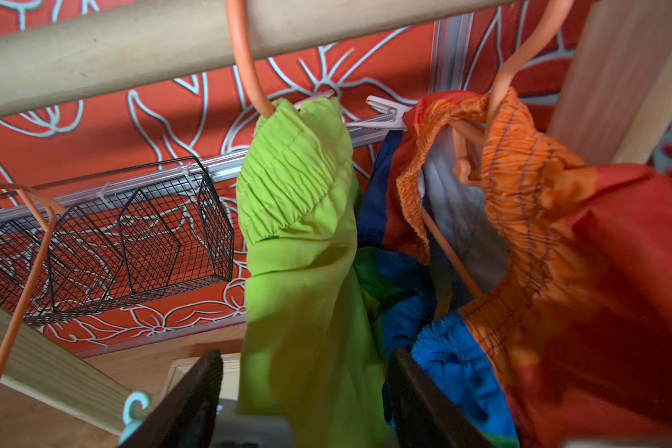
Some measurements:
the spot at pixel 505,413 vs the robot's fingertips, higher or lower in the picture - lower
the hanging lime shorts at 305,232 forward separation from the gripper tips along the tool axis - 51 millimeters
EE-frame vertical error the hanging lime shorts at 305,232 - up: 24 millimeters
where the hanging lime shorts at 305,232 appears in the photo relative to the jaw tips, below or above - above
